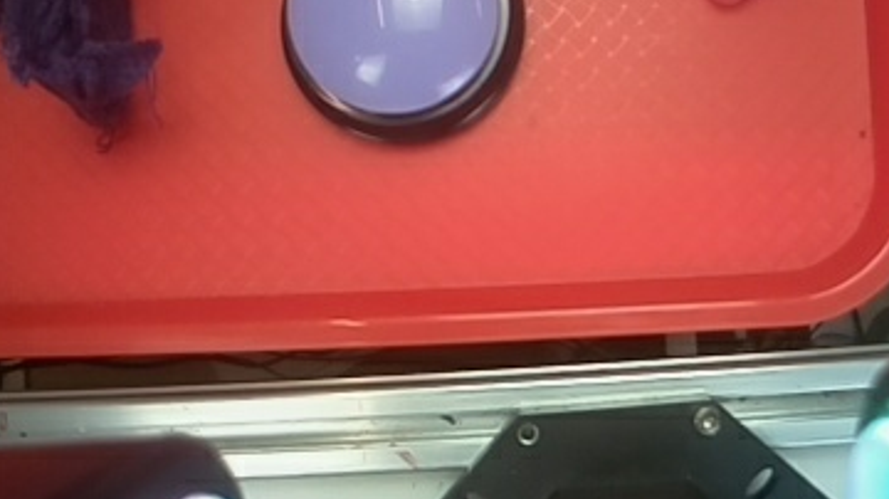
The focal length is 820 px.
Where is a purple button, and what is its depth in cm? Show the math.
Position in the image: (406, 16)
Endpoints: (285, 16), (509, 16)
Size in the image = 509 − 285 = 224 px
True size ≈ 7.5 cm
Distance = focal length × true size ÷ size in the image = 820 × 7.5 ÷ 224 = 27.5 cm
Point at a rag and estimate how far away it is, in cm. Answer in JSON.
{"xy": [67, 1], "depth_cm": 25.4}
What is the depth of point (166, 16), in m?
0.300
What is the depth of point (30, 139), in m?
0.296
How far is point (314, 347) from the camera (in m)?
0.283
